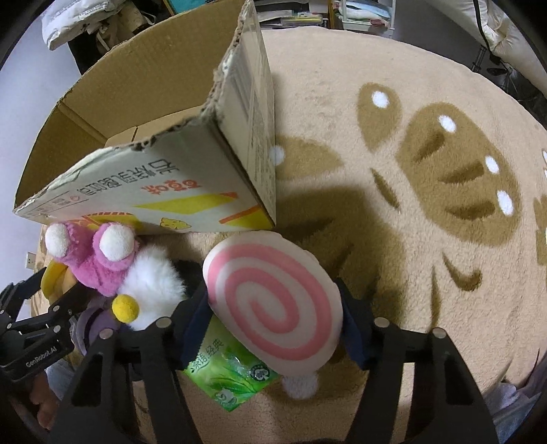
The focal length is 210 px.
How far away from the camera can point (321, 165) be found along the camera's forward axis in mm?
154

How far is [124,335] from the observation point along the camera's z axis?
6.3cm

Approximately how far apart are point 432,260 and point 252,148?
0.461 ft

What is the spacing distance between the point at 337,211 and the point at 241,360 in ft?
0.381

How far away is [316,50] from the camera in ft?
0.666

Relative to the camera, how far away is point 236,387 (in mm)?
102

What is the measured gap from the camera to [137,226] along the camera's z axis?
127mm

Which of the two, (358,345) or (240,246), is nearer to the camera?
(358,345)

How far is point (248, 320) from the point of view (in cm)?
9.0

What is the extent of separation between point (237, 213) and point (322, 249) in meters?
0.063

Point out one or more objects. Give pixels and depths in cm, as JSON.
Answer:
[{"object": "swirl cushion", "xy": [274, 301], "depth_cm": 8.9}, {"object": "box", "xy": [154, 164], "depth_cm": 5.5}, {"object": "green pack", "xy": [232, 376], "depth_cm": 10.4}, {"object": "rug", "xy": [427, 171], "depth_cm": 13.5}, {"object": "pink plush", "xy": [103, 263], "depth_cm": 9.1}]

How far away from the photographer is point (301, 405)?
11.1 cm

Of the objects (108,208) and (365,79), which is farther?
(365,79)

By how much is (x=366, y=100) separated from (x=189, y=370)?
266 mm

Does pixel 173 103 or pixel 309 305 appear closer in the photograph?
pixel 309 305

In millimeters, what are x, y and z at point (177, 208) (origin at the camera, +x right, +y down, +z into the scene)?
(-46, -9, 95)

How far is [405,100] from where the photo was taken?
0.509 feet

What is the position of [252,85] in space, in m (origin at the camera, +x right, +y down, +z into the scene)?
(-0.009, -0.063, 0.079)
